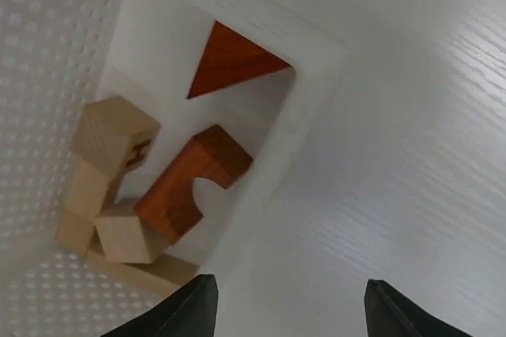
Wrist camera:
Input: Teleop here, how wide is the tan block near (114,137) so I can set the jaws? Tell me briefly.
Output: Best guess: 4.0cm.
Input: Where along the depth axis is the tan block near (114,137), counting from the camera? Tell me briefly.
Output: Somewhere near 23.2cm.
